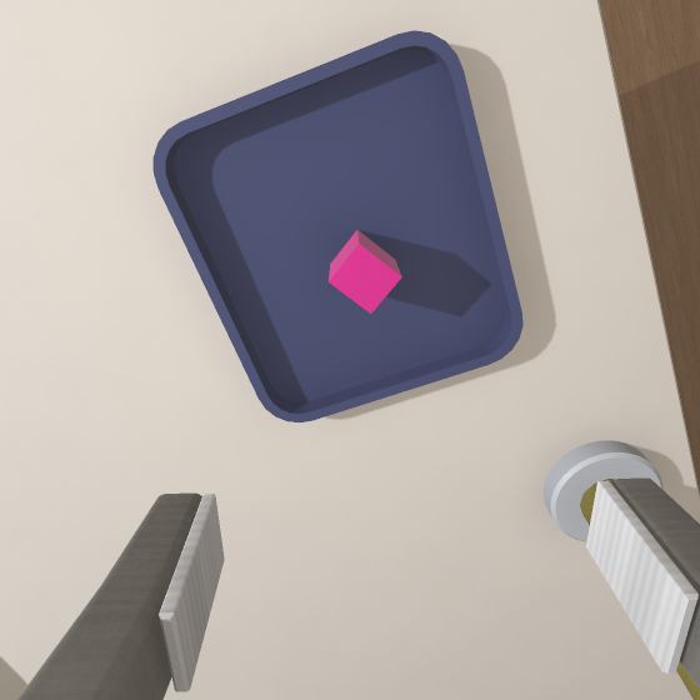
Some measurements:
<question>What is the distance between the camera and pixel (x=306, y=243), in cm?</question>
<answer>36.3</answer>
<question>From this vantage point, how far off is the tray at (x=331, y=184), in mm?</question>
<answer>348</answer>
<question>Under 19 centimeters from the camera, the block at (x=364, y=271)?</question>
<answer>No.</answer>
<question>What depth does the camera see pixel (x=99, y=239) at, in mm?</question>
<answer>363</answer>
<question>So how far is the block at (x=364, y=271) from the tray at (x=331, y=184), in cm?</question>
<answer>6.9</answer>
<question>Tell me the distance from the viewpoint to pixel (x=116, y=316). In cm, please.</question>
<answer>38.5</answer>
